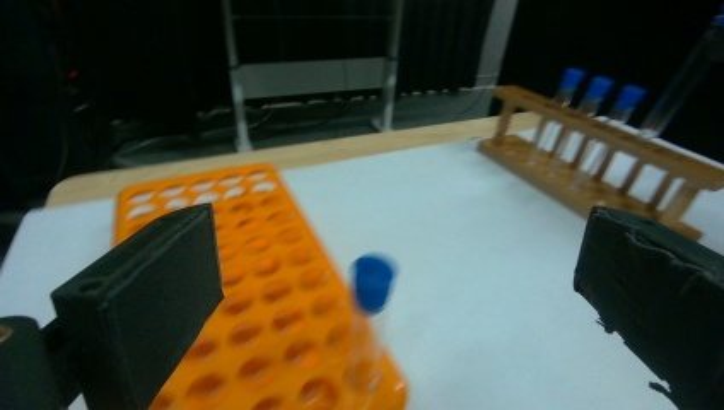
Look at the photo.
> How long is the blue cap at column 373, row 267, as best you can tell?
approximately 2.3 cm
